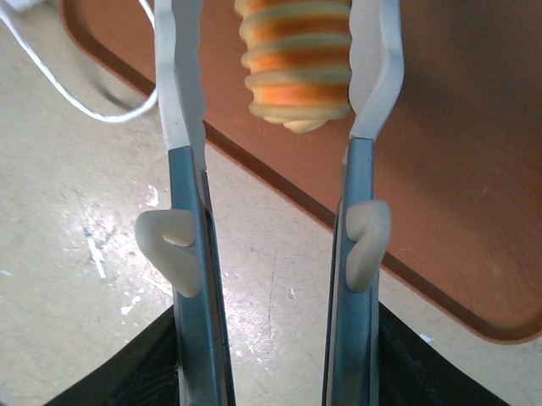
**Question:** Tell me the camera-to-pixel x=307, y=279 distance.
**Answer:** around 0.232 metres

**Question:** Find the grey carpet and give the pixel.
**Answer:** I can't spot any grey carpet.

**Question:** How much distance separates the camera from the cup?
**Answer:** I can't find the cup in this picture.

